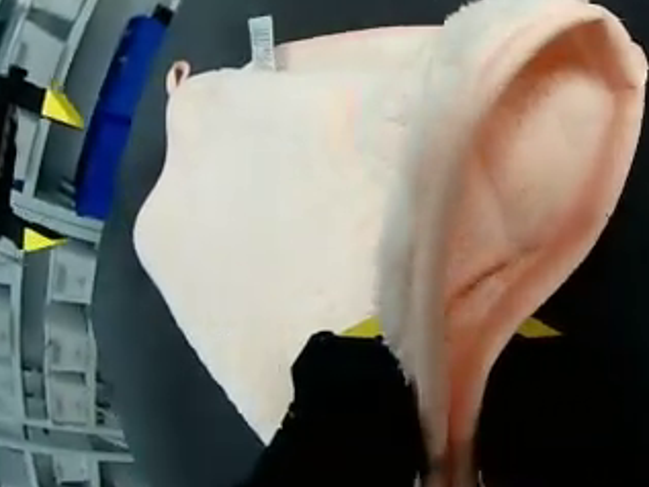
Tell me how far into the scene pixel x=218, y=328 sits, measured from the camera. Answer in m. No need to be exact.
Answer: The depth is 0.22 m.
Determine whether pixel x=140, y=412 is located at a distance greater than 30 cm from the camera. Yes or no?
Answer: yes
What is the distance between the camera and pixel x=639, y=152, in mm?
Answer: Approximately 104 mm.
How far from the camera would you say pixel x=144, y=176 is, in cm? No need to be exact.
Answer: I'd estimate 52 cm.
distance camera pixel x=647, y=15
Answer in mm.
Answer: Pixel x=647, y=15 sits about 101 mm away.
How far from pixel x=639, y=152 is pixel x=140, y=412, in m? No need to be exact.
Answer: Roughly 0.54 m in a straight line.
